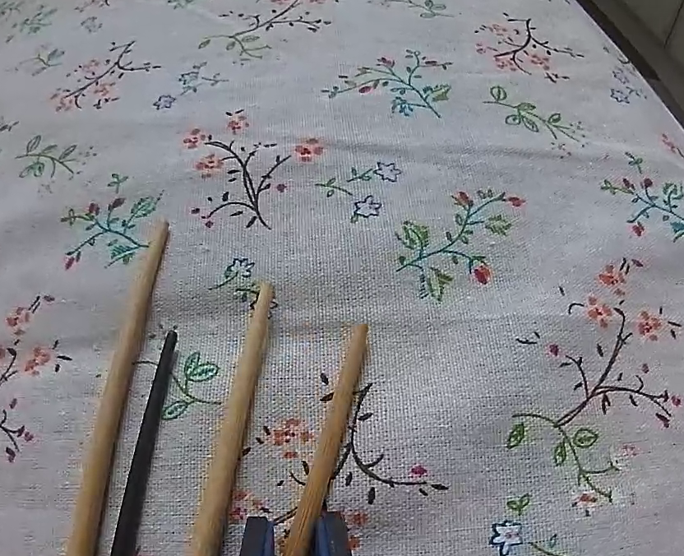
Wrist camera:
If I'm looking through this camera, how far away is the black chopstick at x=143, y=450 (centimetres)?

12.4

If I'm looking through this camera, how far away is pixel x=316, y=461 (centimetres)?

12.0

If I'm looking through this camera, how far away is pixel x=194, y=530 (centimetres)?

11.2

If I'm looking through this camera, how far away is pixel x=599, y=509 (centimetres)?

11.3

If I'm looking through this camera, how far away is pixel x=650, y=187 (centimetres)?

17.2

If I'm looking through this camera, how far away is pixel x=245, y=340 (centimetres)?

14.0

